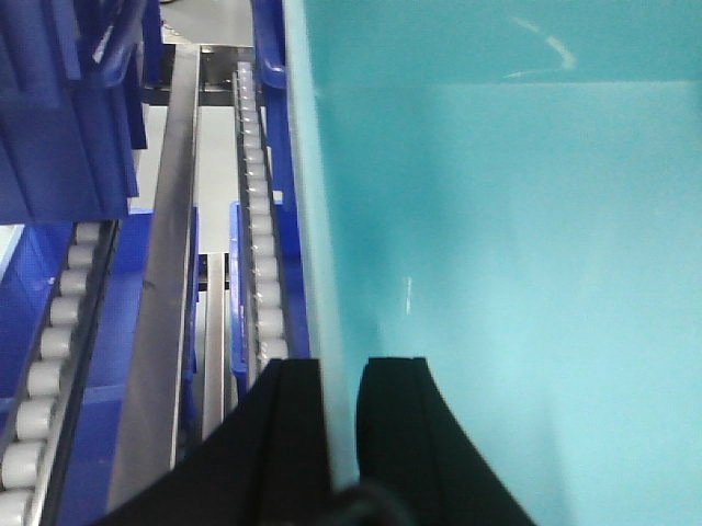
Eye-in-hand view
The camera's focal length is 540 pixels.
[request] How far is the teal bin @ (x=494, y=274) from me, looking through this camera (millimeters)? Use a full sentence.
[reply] The camera sees the teal bin @ (x=494, y=274) at a depth of 207 millimeters.
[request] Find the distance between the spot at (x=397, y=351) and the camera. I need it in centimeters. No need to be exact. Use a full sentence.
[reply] In this image, the depth of the spot at (x=397, y=351) is roughly 21 centimeters.
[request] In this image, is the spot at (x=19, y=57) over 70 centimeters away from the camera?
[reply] no
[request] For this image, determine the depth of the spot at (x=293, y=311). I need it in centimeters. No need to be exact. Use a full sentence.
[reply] The depth of the spot at (x=293, y=311) is 49 centimeters.
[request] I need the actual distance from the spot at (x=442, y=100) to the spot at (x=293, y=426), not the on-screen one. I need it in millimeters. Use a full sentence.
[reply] The real-world distance between the spot at (x=442, y=100) and the spot at (x=293, y=426) is approximately 170 millimeters.
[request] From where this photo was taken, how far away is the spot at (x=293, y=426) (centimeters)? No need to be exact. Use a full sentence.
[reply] From the viewpoint of this photo, the spot at (x=293, y=426) is 9 centimeters away.
